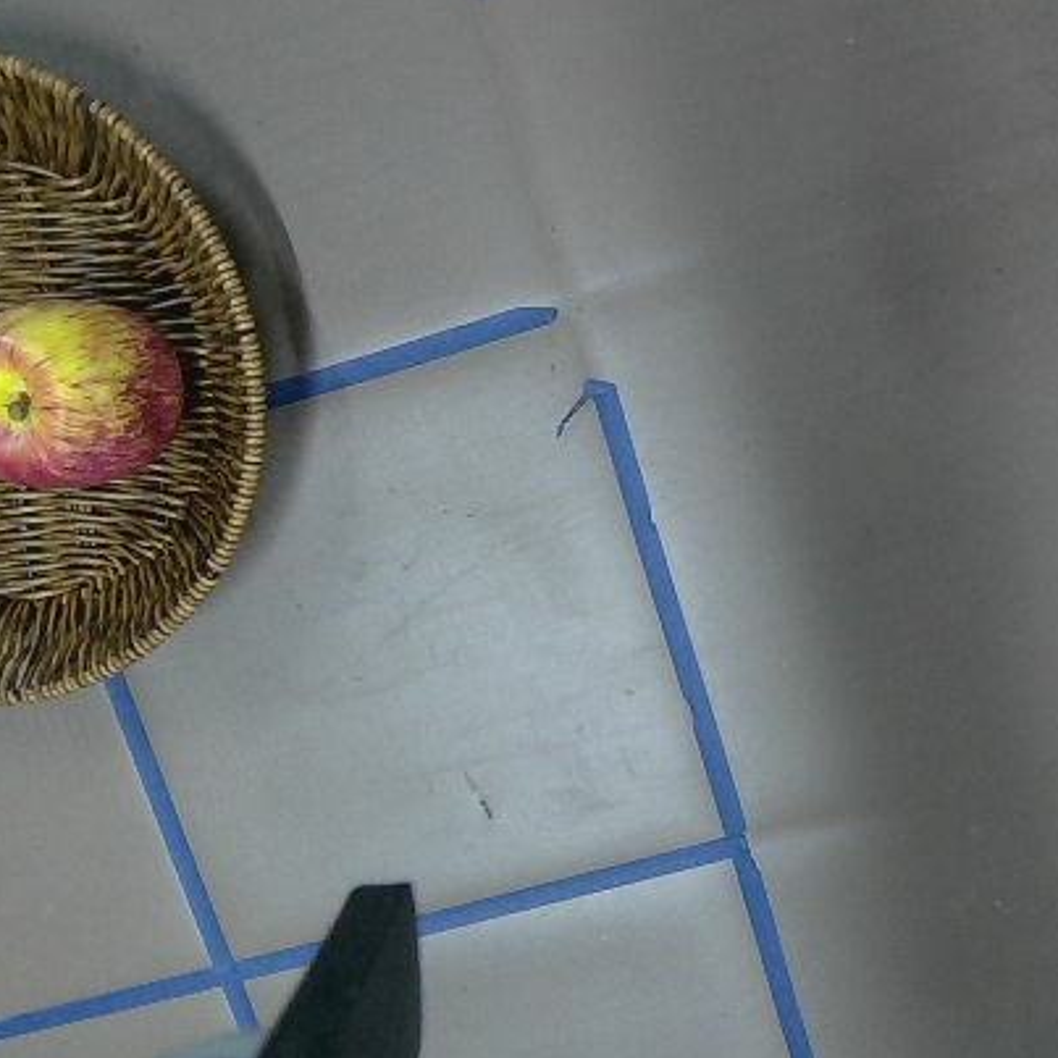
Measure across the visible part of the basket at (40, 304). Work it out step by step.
Physical size ≈ 24.0 cm
Opposite edges: (40, 69), (40, 697)
Size in the image = 697 - 69 = 628 px
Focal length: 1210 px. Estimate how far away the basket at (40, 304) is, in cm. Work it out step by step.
Depth = focal length * physical size / size in the image = 1210 * 24.0 / 628 = 46.2 cm
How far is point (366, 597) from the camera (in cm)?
51.2
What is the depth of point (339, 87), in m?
0.474
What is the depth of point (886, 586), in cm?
49.9
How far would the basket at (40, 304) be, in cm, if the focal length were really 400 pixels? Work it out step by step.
Depth = focal length * physical size / size in the image = 400 * 24.0 / 628 = 15.3 cm
